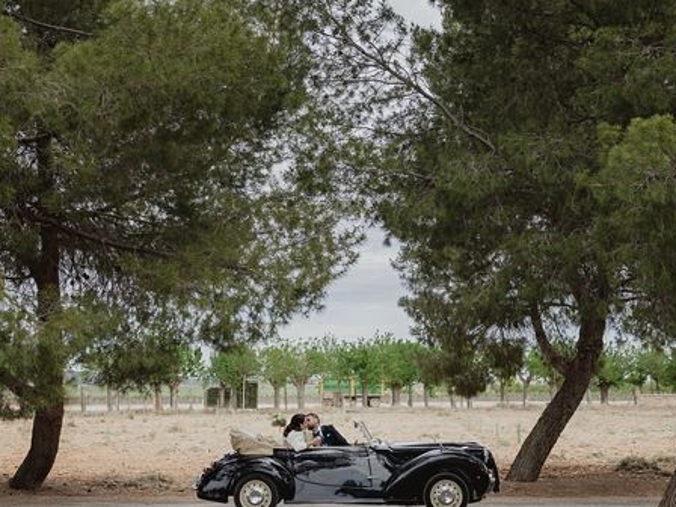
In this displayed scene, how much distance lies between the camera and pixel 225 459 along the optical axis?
546 inches

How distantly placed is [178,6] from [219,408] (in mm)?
62520

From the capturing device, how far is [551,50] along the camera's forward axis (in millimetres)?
11911

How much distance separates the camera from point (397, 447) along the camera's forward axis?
1358 centimetres

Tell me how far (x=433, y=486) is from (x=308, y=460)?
5.66ft

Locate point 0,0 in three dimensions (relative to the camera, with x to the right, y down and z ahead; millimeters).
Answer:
(-3758, -2817, 10918)

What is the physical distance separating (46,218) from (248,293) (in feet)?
9.58

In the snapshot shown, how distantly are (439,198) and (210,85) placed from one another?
3.92 m

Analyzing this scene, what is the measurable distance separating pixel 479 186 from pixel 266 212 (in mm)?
3254

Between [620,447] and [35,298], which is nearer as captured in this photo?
[35,298]

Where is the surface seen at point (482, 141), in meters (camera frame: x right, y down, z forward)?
(1.79, -1.40, 12.41)

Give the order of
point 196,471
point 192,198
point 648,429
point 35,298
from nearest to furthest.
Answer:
point 35,298
point 192,198
point 196,471
point 648,429

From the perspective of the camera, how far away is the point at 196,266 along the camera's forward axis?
11615mm

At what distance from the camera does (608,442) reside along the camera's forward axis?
109ft

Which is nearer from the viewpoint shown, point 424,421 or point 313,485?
point 313,485

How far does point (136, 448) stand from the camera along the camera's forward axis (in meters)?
29.5

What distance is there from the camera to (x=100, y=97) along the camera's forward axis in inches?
364

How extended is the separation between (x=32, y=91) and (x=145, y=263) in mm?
3184

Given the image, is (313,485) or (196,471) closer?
(313,485)

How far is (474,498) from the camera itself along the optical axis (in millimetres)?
13684

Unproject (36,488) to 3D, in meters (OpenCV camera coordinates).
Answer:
(-5.45, 4.25, 17.77)

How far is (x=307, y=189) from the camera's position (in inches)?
550

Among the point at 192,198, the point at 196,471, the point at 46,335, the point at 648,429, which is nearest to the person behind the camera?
the point at 46,335
